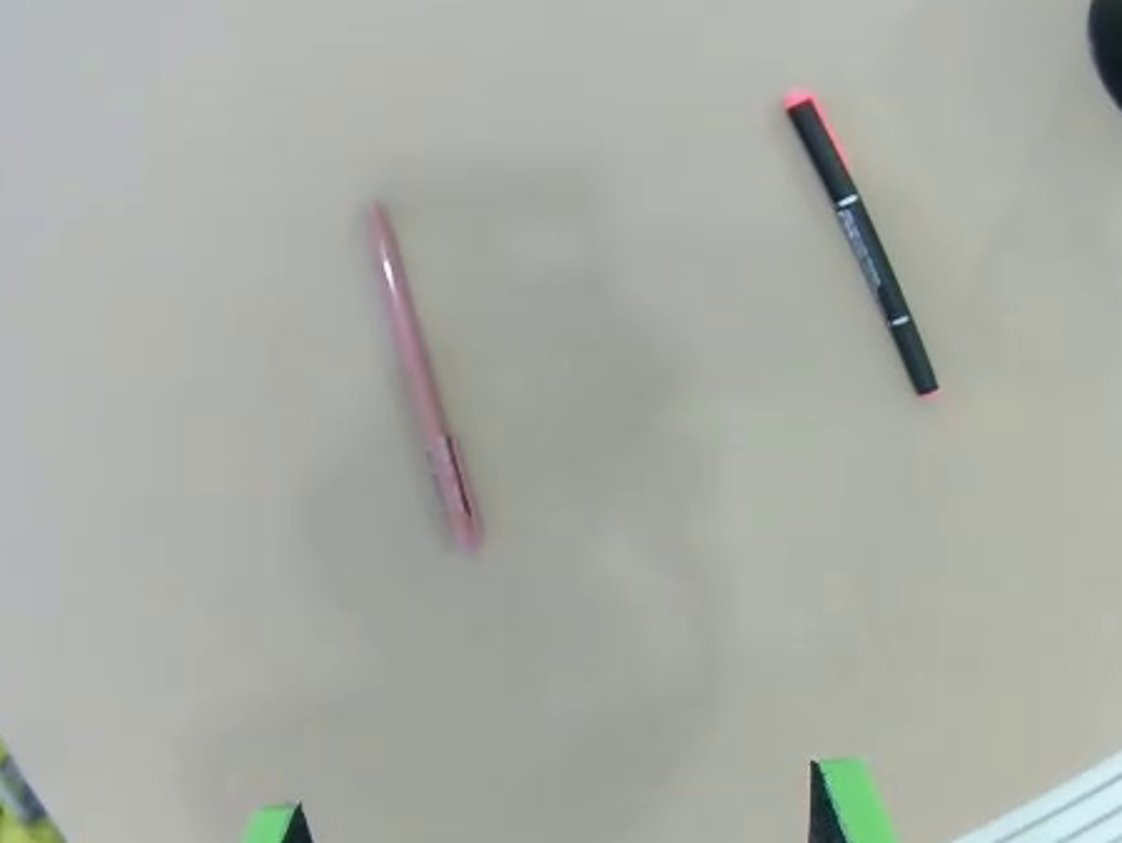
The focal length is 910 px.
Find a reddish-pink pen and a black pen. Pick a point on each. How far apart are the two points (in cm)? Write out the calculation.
Reddish-pink pen: at (457, 502), depth ≈ 35.8 cm
Black pen: at (806, 115), depth ≈ 31.5 cm
Difference in the image plane ≈ 20.3 cm
Depth difference = 35.8 - 31.5 = 4.3 cm
Straight-line distance = √(difference in the image plane² + depth difference²) = √(20.3² + 4.3²) = 20.8 cm
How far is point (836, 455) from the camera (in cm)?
36.1
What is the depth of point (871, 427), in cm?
35.8
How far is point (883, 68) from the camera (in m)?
0.317
